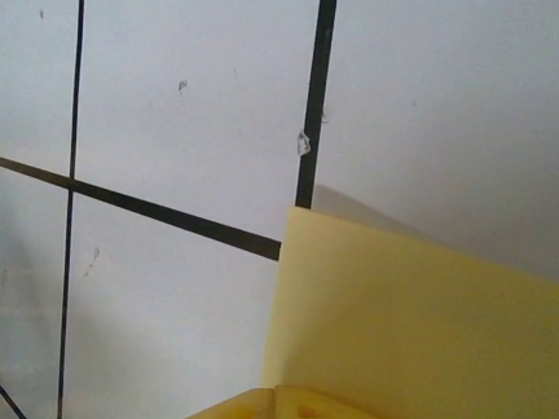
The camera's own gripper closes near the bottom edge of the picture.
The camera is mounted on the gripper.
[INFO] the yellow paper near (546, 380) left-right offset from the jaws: Right: 34mm
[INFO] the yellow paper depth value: 65mm
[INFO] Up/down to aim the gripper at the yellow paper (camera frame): Up
